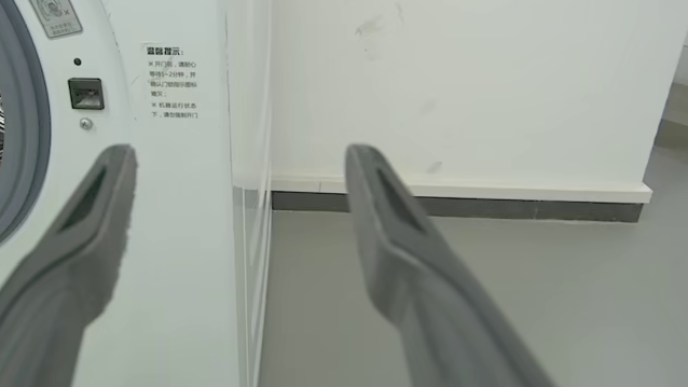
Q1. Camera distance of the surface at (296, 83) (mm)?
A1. Approx. 939 mm

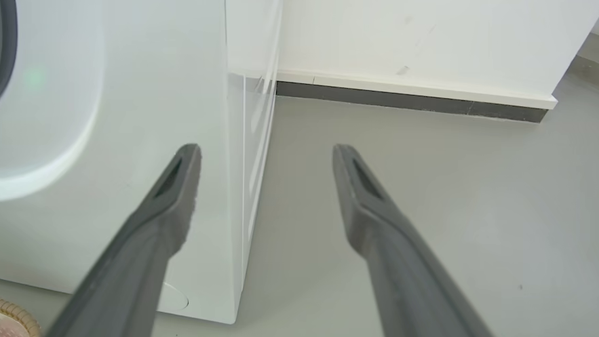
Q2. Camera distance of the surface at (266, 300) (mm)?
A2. Approx. 509 mm

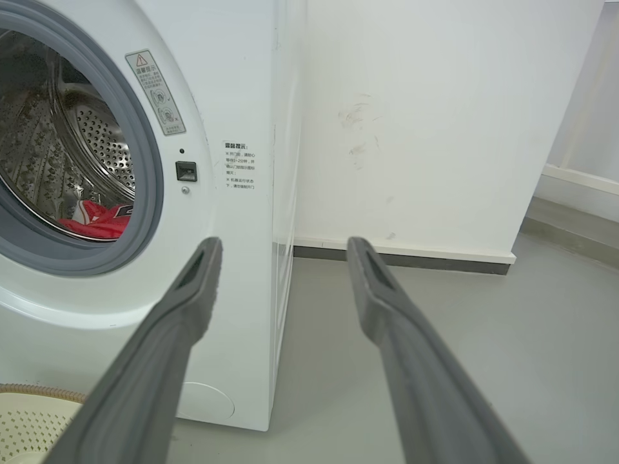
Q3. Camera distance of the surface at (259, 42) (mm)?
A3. Approx. 261 mm

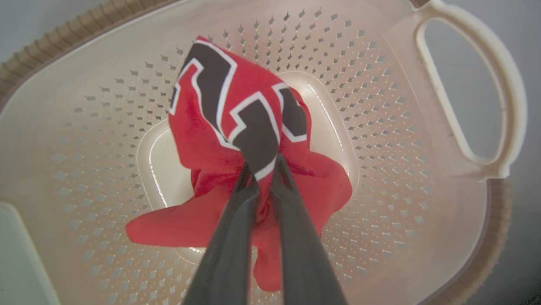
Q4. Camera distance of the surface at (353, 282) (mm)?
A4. Approx. 174 mm

